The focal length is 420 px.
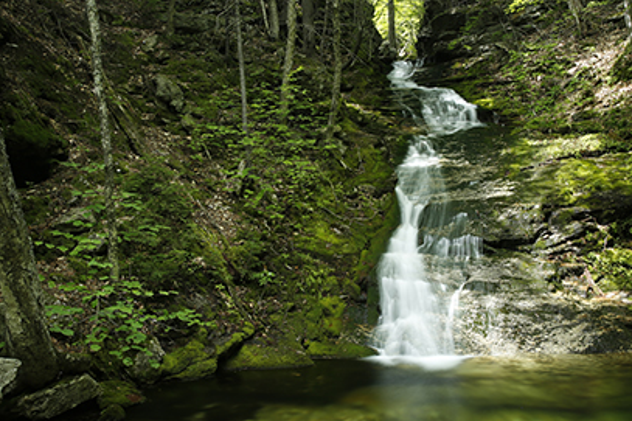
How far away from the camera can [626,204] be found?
30.1ft

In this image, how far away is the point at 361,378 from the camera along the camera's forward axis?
676 centimetres

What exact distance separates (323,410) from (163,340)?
2.96 m

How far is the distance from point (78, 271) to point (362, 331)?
535 cm

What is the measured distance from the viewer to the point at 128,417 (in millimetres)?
4864

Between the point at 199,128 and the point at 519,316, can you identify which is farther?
the point at 199,128

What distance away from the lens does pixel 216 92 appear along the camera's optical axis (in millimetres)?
13530

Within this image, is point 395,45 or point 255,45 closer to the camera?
point 255,45

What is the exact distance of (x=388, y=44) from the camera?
1079 inches

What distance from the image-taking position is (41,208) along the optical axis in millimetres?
6989

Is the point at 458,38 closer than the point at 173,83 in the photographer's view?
No

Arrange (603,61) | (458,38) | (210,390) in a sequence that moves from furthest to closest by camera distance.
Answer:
(458,38) > (603,61) > (210,390)

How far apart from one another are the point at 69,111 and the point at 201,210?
3.83m

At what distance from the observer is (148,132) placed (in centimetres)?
1089

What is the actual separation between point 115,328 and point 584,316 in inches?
319

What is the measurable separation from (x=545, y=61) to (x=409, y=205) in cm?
1000

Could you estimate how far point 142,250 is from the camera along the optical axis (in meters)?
7.34

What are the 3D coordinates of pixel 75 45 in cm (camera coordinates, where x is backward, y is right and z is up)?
(-1169, -683, 465)

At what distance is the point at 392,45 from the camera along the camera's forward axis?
27.4m

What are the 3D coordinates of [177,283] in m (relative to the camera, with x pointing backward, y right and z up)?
(-7.38, -2.50, -1.32)

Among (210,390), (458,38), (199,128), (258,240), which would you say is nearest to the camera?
(210,390)

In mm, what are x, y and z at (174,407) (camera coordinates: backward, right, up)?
(-5322, -1859, -2591)

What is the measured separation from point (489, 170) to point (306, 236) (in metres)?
5.91
